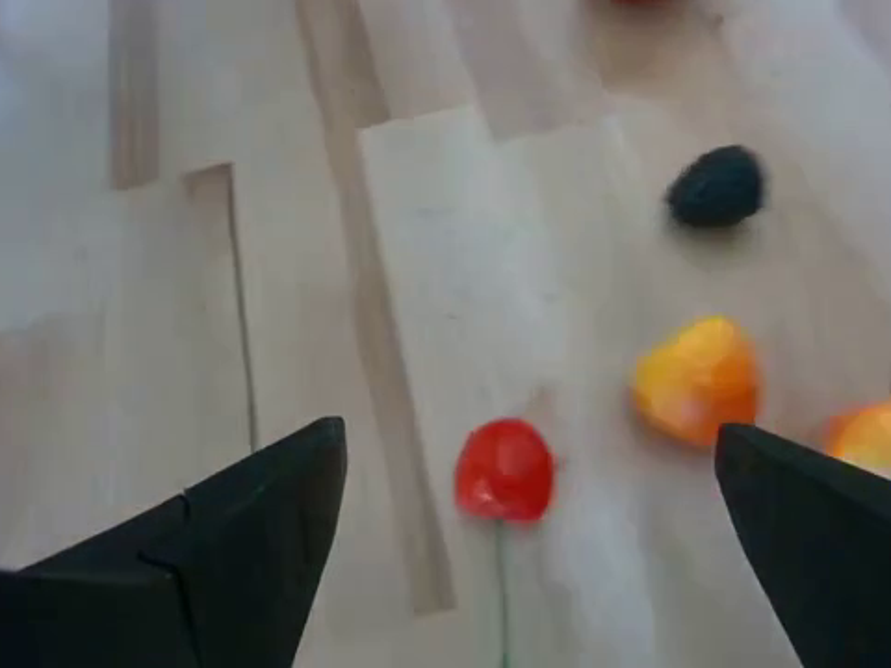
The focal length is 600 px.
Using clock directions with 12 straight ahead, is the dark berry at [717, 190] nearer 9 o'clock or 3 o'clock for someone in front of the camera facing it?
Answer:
9 o'clock
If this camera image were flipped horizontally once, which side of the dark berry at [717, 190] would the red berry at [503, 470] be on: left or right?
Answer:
right
